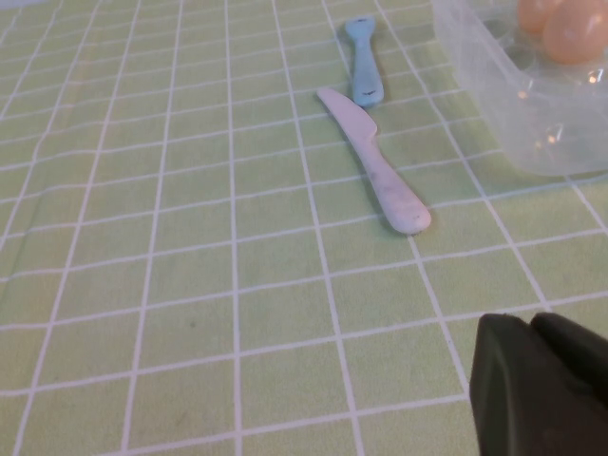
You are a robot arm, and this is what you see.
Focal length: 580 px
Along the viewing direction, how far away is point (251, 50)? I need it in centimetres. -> 50 cm
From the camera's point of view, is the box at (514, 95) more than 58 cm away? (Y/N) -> N
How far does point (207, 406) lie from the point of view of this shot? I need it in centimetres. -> 25 cm
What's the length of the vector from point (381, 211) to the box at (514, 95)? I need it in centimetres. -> 9 cm
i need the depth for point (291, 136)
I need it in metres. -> 0.39 m
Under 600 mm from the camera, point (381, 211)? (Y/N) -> Y
